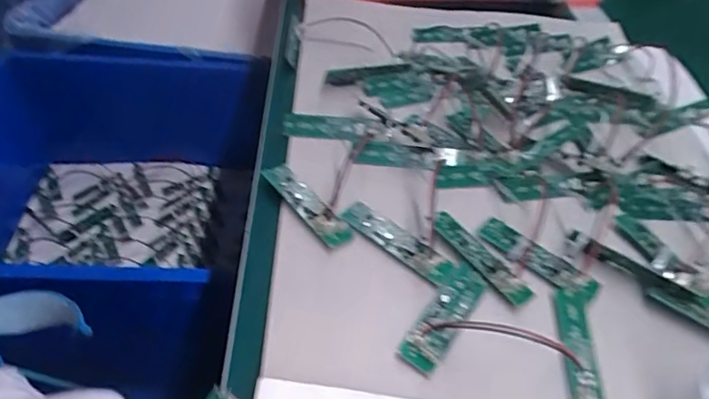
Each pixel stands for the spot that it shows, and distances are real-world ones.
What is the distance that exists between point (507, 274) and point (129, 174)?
749 millimetres

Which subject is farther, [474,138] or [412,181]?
[474,138]

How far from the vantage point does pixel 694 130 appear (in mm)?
471

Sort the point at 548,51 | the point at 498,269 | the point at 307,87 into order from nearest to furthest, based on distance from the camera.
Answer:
1. the point at 498,269
2. the point at 307,87
3. the point at 548,51

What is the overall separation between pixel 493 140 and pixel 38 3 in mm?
869

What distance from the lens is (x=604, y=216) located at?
38.6 cm

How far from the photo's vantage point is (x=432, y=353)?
292 mm

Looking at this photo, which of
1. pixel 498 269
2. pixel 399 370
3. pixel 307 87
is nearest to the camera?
pixel 399 370

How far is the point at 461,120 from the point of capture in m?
0.460

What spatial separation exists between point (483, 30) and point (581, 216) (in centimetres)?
26.4

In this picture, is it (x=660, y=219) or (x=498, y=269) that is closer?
(x=498, y=269)

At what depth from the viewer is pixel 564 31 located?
0.614m

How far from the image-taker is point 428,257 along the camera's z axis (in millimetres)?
337

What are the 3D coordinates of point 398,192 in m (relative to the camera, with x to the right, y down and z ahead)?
(0.032, -0.005, 0.380)

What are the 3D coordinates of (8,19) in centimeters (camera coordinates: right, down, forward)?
(-54.9, -28.6, 83.7)

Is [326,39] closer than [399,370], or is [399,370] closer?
[399,370]

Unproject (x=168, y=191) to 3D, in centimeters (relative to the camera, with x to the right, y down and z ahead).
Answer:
(-30.7, -1.3, 86.9)

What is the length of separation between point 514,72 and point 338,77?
0.183 meters

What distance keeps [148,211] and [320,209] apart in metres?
0.569

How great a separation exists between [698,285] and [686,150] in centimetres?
17.5

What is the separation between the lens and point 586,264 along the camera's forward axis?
1.124 feet

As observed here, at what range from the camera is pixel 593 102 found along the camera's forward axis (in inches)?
19.36

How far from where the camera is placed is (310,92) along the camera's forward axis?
0.491 meters
